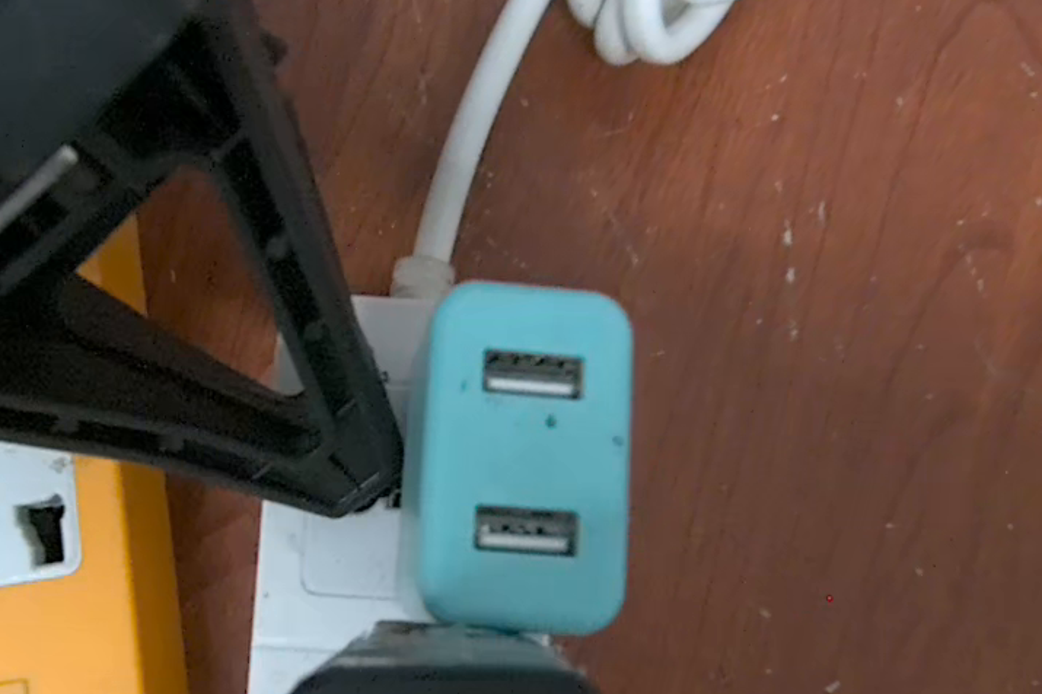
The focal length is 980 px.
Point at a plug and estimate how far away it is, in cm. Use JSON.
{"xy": [523, 461], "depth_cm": 11.4}
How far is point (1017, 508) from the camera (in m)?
0.20
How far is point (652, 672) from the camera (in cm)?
19.2
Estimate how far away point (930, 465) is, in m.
0.20
